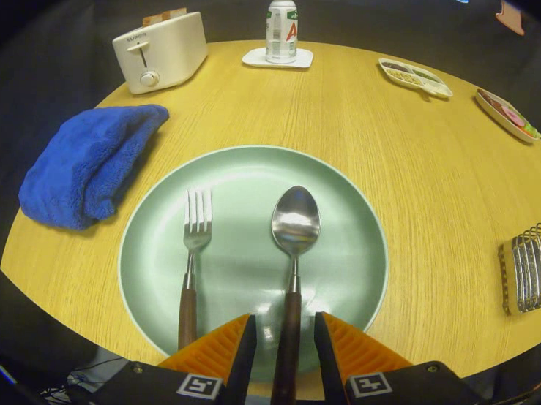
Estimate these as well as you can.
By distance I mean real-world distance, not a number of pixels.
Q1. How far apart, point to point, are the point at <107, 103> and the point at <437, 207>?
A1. ~552 mm.

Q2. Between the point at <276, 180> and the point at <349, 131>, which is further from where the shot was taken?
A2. The point at <349, 131>.

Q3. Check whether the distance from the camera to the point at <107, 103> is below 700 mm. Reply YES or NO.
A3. YES.

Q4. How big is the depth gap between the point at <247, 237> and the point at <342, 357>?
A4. ~98 mm.

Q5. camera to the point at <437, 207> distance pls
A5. ~197 mm.

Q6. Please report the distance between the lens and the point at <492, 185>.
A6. ~211 mm.

